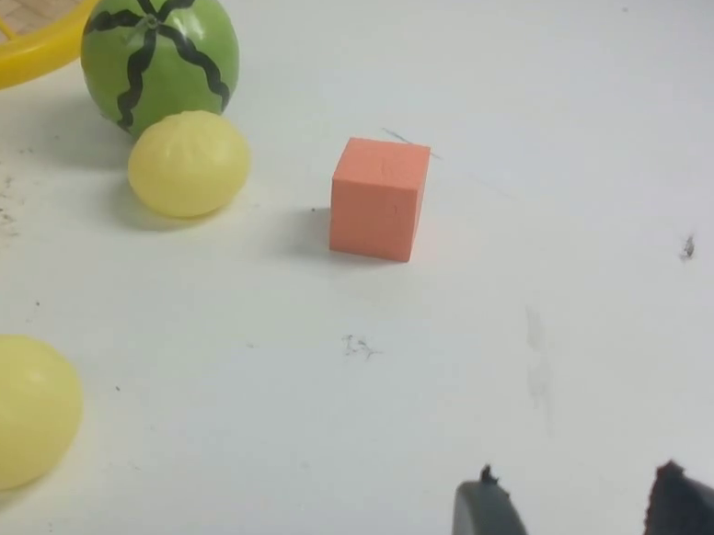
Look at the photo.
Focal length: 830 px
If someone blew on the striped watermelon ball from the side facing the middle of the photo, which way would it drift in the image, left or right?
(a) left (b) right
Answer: a
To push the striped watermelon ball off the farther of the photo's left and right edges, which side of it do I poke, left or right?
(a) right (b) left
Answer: b
